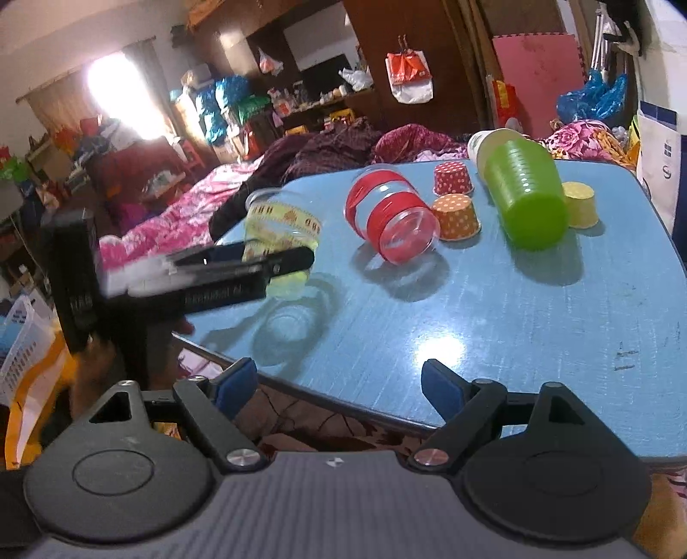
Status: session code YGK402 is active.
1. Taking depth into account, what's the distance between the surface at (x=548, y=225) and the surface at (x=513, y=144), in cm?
approximately 8.3 cm
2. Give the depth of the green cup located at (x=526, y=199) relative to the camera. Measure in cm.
approximately 20.0 cm
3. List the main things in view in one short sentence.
In view are a blue table with several cups, black gripper fingers, another black gripper, a bed with pink and dark fabrics, plastic bags, a cabinet and a bright window.
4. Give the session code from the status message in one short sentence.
The session code is YGK402.
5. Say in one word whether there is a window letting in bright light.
Yes
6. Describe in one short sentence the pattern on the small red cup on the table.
The small red cup is covered in little light dots.
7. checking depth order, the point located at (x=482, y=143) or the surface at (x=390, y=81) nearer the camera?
the point located at (x=482, y=143)
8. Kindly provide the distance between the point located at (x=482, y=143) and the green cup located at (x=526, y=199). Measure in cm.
approximately 12.0 cm
